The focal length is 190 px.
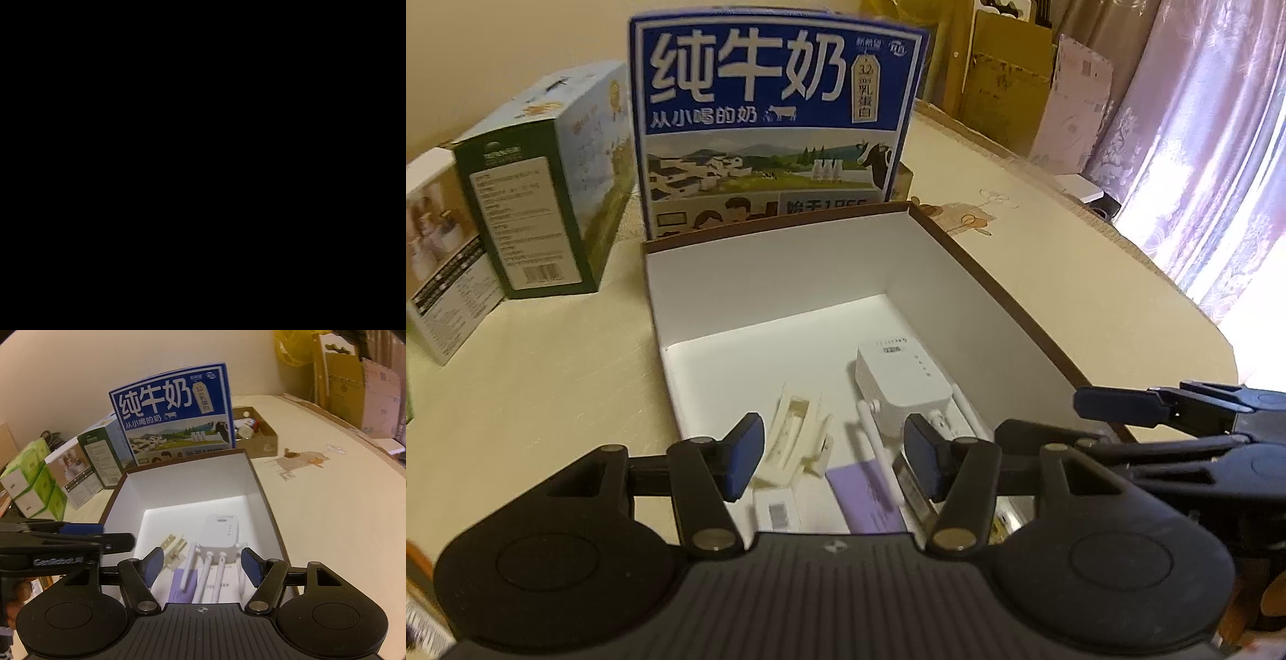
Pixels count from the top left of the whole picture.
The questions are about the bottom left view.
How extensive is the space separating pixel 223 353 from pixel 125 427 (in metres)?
0.942

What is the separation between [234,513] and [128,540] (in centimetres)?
25.4

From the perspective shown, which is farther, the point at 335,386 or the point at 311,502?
the point at 335,386

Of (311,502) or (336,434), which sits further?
(336,434)

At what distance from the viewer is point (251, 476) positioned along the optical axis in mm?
312

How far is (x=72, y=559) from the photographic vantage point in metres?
0.098

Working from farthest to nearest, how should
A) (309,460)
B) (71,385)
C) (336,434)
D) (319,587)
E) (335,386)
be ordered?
1. (71,385)
2. (335,386)
3. (336,434)
4. (309,460)
5. (319,587)

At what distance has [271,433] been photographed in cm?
52.0

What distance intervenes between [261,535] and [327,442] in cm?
49.6

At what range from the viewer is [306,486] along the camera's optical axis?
1.323ft

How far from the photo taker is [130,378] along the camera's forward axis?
0.858 metres

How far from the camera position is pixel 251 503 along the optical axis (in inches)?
14.03

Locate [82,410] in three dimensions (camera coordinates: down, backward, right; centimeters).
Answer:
(-59.4, -89.7, -74.5)

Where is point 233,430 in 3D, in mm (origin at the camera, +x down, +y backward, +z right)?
(-140, -328, 57)

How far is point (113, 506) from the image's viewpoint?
30.4cm

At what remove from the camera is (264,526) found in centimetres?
26.3

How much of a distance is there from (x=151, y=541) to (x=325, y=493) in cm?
40.3
